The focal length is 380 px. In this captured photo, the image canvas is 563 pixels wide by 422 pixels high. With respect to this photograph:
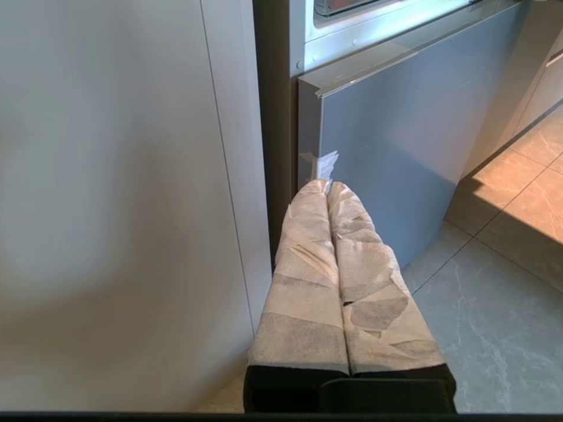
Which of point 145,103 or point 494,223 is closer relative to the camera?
point 145,103

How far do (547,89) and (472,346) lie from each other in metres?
1.121

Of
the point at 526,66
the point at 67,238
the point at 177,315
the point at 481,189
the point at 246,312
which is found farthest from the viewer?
the point at 481,189

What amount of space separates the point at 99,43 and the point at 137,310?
1.312 ft

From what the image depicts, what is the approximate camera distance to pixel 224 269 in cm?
69.9

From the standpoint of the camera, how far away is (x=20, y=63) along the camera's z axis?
12.92 inches

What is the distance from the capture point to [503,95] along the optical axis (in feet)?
3.866

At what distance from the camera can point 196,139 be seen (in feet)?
1.620

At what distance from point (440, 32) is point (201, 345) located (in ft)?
2.395

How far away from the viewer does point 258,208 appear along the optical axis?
0.666 meters

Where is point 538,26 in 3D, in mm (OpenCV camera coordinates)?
(714, -513, 1063)

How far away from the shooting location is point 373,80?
537mm

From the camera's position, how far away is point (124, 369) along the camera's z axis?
0.670m

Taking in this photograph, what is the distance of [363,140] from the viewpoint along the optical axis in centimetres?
60.6

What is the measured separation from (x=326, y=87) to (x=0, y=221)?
0.392m

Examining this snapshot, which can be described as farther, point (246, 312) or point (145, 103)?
point (246, 312)

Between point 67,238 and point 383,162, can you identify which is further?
point 383,162

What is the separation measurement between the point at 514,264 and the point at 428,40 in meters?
0.935

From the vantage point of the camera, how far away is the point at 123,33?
36.6cm

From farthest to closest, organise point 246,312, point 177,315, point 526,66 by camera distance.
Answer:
1. point 526,66
2. point 246,312
3. point 177,315

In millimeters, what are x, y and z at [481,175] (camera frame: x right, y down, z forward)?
(797, -144, 1536)

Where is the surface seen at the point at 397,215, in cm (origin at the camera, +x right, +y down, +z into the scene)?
(26.9, 0.9, 89.9)

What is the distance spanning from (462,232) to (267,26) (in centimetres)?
111.1
